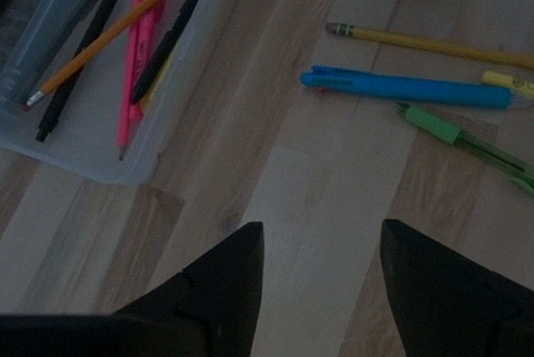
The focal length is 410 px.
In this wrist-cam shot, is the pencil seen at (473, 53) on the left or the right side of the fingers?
right
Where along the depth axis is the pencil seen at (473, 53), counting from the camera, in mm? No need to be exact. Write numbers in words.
two hundred sixty-six millimetres
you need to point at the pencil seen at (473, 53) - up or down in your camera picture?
up
